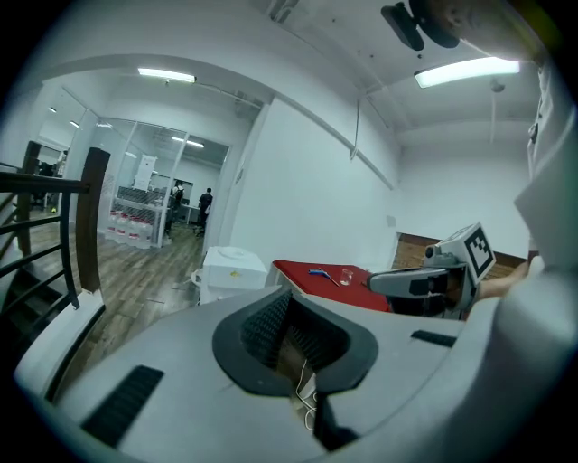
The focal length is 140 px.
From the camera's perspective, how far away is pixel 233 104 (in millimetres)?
2370

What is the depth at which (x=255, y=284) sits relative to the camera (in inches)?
24.58

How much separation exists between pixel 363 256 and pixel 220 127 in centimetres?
371.0

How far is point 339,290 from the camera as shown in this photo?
81.4 cm

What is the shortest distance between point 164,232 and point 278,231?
3564mm

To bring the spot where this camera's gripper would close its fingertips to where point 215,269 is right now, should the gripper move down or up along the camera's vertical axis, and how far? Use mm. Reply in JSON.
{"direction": "down", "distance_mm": 138}

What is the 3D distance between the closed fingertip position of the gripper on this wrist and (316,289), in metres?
0.748

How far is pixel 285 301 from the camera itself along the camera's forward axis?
0.094m

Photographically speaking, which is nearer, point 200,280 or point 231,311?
point 231,311

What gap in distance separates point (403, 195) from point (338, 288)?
89.97 inches

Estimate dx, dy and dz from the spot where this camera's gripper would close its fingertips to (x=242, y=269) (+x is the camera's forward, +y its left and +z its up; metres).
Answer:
(0.479, 0.228, -0.144)

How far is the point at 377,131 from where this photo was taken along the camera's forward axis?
5.238ft

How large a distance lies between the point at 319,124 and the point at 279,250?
1303mm

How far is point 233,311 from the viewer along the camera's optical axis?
6.0cm

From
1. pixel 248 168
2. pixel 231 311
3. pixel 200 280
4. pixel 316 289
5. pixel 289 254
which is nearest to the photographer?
pixel 231 311

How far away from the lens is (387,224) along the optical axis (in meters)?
2.020

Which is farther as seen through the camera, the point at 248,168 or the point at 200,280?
the point at 200,280

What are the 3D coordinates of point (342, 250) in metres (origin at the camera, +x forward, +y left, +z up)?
(1.530, -0.623, -0.294)

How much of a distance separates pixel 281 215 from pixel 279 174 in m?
0.343

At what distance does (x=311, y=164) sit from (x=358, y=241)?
115.0 centimetres

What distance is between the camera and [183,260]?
82.10 inches

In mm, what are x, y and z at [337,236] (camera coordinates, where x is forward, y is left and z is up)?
(1453, -523, -115)

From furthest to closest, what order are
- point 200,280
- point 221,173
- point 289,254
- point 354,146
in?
point 221,173 > point 200,280 > point 354,146 > point 289,254

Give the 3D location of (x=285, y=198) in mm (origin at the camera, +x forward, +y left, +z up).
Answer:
(1119, 36, 232)

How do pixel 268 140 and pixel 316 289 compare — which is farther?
pixel 268 140

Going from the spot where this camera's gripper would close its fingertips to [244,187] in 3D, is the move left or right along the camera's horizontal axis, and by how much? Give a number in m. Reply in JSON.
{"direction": "left", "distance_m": 0.348}

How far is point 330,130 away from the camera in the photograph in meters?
1.236
